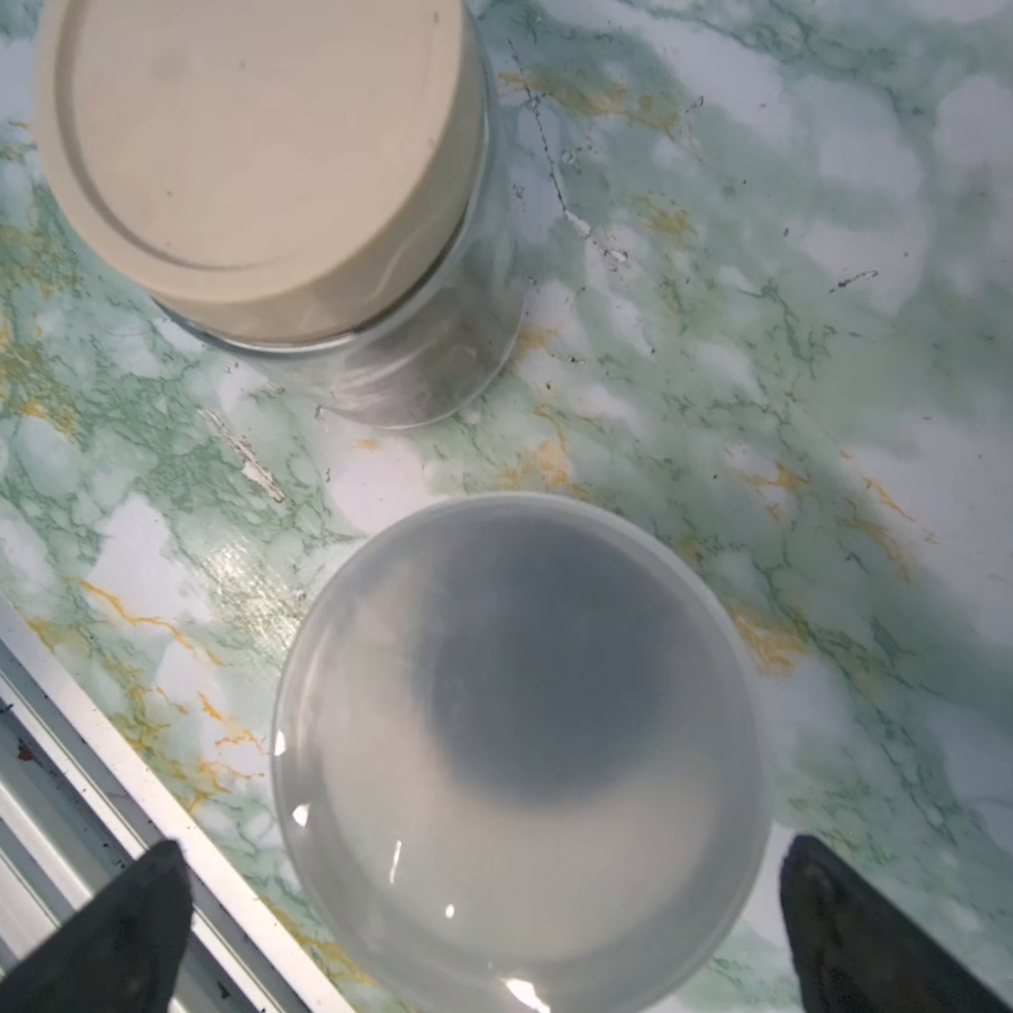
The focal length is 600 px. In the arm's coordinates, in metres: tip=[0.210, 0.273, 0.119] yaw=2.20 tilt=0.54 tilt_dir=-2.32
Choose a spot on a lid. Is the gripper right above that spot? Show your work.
Lid: at (262, 137)
Going straight down, the gripper lands at: (476, 847)
Error right in the image: about -0.038 m
Error up in the image: about 0.116 m
Image right, in the arm's axes = (cos(yaw), sin(yaw)) = (cos(2.20), sin(2.20)) = (-0.589, 0.808)
Image up, in the arm's axes = (-sin(yaw), cos(yaw)) = (-0.808, -0.589)
Move = error right * image right + error up * image up = -0.038 * (-0.589, 0.808) + 0.116 * (-0.808, -0.589) = (-0.071, -0.099) m
New position = tip + move = (0.210, 0.273) + (-0.071, -0.099) = (0.139, 0.174) m
Distance to move = sqrt((-0.071)^2 + (-0.099)^2) = 0.122 m
Lined up (within 0.02 m)? 0.122 >= 0.02, so no
